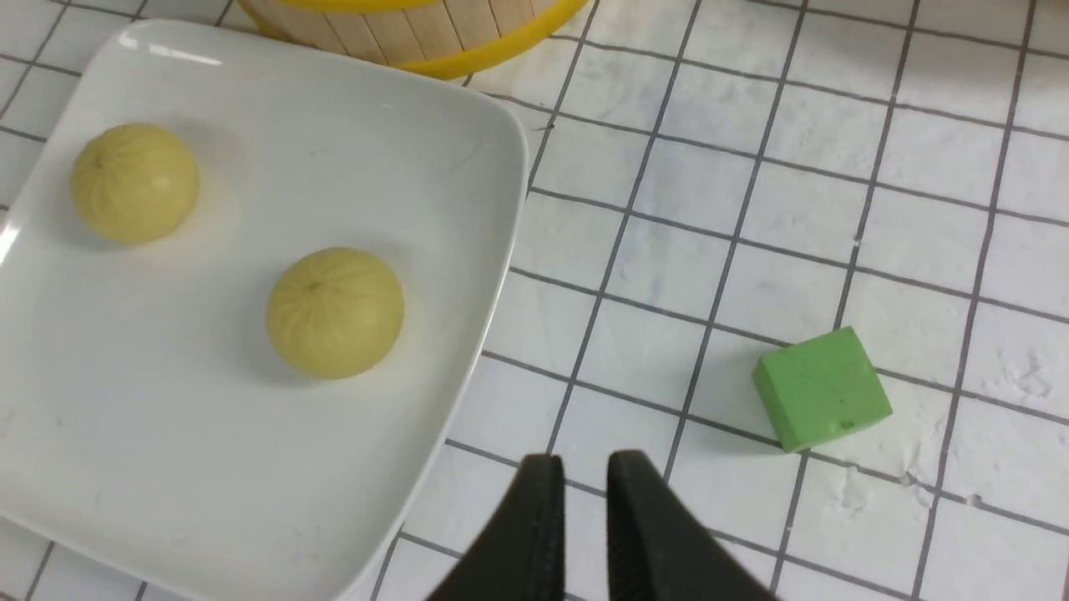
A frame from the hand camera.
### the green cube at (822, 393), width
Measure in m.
0.041 m

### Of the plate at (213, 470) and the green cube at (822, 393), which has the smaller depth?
The green cube

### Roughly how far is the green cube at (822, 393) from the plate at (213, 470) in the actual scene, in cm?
25.0 cm

